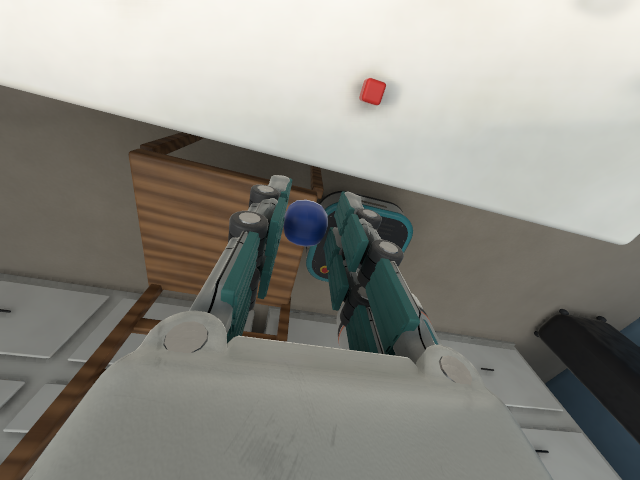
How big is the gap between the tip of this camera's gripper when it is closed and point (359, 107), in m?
0.28

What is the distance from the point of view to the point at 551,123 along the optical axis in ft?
1.21

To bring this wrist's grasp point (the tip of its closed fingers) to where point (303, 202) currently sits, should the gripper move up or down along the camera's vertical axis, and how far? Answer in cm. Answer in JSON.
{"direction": "up", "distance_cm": 2.2}

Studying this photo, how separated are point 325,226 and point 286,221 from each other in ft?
0.10

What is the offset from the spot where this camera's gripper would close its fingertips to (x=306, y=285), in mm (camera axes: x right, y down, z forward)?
(-81, 301, 1371)

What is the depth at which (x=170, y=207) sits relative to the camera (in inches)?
26.46

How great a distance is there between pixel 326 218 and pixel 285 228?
0.104 feet

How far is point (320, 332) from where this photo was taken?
4.945ft

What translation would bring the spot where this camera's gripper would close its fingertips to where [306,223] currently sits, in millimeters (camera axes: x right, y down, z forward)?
(-3, -6, 18)

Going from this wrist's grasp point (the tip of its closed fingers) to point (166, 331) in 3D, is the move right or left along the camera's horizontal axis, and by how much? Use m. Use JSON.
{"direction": "left", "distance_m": 0.024}

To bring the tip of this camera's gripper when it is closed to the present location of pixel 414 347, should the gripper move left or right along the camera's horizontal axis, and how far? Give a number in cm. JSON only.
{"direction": "right", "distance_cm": 3.4}

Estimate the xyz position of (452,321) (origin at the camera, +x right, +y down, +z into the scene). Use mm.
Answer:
(1000, 615, 1768)

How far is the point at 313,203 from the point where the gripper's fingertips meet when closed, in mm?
36

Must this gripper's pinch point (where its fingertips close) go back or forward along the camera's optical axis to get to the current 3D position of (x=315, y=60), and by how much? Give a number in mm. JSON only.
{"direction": "forward", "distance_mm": 167}

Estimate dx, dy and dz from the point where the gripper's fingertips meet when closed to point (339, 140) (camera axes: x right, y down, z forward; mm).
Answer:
(38, -151, 221)

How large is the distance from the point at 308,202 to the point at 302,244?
32mm

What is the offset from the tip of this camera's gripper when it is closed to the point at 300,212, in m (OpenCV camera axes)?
(-0.007, -0.014, 0.019)

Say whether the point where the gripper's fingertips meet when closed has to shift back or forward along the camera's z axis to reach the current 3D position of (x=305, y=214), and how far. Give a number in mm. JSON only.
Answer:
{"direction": "forward", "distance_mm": 18}

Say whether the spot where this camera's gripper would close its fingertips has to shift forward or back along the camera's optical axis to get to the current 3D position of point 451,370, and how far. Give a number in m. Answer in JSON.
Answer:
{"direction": "back", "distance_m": 0.092}

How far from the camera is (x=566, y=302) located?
170.4 cm
